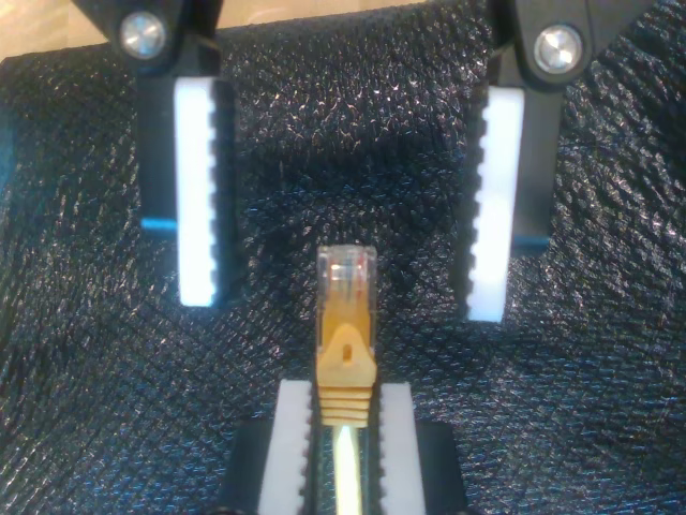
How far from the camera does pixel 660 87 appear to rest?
1.378 feet

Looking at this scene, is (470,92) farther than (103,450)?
Yes

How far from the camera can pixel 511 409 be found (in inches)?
14.91

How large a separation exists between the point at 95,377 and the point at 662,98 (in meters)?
0.40

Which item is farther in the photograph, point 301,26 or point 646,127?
point 301,26

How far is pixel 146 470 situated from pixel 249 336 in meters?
0.10

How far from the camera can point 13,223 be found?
0.43m

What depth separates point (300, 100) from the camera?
43.3 cm

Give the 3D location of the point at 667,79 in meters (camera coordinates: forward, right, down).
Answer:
(0.421, 0.202, -0.112)

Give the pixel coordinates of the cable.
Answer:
(345, 323)

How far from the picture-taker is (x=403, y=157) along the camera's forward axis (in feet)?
1.38

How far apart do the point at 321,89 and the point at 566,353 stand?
22.8 centimetres

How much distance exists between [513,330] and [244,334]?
0.533 feet

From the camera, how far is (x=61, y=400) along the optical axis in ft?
1.31

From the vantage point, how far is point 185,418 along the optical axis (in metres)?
0.39

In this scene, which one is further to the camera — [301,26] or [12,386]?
[301,26]

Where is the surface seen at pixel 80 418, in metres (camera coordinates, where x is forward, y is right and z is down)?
(0.396, -0.163, 0.099)

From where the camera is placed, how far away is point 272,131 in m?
0.43
